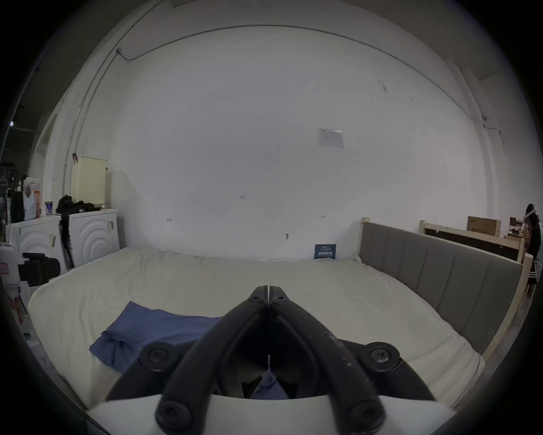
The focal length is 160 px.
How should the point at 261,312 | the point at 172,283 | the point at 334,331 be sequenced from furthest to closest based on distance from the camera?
1. the point at 172,283
2. the point at 334,331
3. the point at 261,312

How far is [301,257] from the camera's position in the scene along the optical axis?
121.7 centimetres

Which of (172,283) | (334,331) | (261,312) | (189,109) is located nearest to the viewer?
(261,312)

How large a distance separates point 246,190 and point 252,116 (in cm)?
61.4

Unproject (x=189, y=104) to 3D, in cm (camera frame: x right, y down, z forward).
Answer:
(-74.1, -102.0, 108.4)

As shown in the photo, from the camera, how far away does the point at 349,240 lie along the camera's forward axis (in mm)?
1212

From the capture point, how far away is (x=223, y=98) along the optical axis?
1.09 m

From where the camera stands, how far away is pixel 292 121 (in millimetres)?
1126

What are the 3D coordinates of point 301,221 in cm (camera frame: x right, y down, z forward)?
(22.1, 2.9, 119.5)

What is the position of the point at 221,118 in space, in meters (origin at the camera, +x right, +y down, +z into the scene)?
(-0.407, -0.814, 1.111)

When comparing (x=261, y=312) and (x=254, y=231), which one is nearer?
(x=261, y=312)

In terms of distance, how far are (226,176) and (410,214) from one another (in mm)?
1733

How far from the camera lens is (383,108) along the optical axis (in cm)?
110.7

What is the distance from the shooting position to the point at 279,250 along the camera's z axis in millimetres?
1209

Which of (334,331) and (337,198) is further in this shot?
(337,198)

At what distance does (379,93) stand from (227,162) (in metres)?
1.71

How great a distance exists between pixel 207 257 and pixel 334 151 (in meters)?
1.28

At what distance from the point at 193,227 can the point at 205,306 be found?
78.6cm

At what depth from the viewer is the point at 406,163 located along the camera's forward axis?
1.16 meters

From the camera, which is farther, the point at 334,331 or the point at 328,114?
the point at 328,114

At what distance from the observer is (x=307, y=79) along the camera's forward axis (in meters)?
1.08

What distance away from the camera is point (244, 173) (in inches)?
45.66

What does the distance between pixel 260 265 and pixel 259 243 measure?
21.0 centimetres
